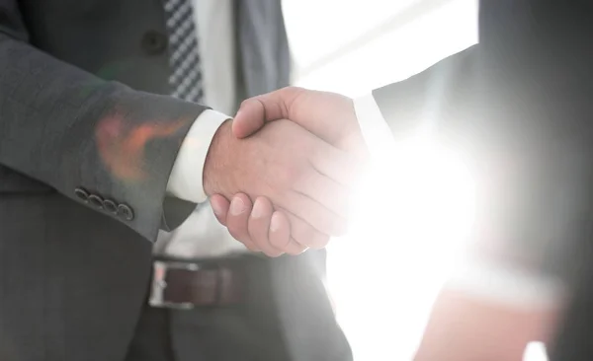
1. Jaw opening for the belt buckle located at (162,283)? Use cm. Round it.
5 centimetres
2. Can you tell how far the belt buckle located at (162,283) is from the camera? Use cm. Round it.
91 centimetres
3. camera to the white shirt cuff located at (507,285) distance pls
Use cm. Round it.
72 centimetres
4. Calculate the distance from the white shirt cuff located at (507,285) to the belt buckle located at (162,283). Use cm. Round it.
34 centimetres
